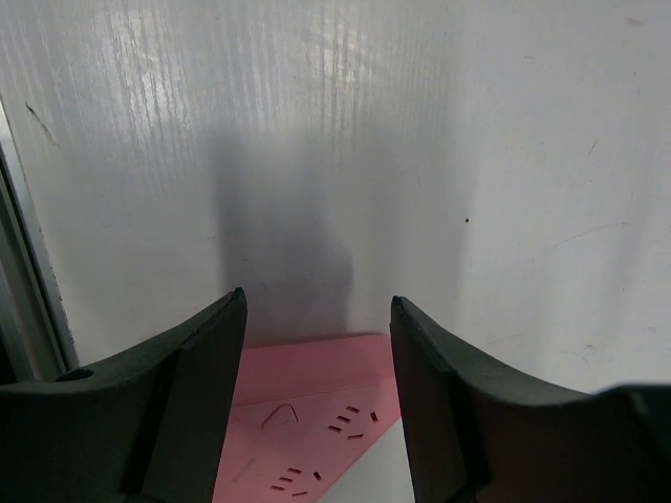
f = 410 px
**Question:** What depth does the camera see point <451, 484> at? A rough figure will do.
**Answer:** About 8 centimetres.

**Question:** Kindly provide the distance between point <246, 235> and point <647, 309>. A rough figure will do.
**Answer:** About 23 centimetres.

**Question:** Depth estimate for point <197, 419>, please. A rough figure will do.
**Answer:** About 10 centimetres.

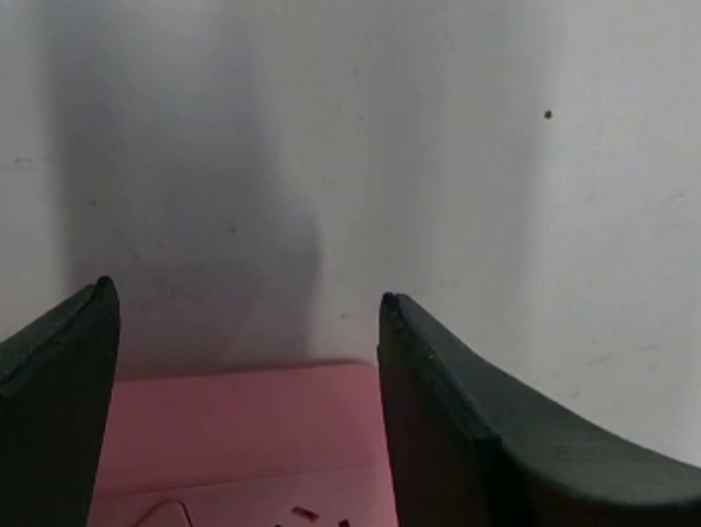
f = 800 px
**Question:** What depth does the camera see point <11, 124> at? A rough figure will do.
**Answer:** About 16 centimetres.

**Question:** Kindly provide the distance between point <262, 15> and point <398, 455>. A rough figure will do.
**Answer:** About 9 centimetres.

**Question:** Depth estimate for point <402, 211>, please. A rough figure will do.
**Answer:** About 19 centimetres.

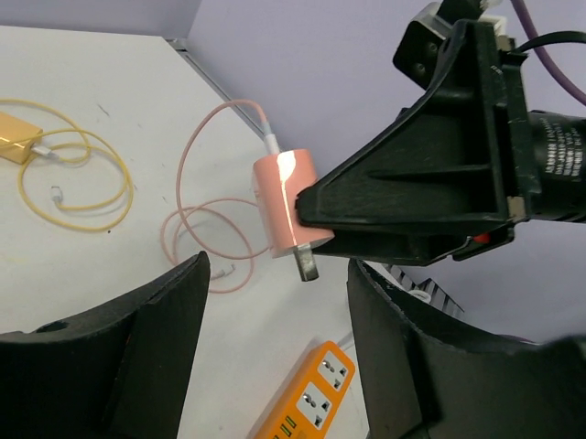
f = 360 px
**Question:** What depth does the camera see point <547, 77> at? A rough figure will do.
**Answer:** About 50 centimetres.

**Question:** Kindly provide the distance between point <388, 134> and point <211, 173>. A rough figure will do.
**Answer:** About 41 centimetres.

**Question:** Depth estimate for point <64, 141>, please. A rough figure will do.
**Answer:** About 42 centimetres.

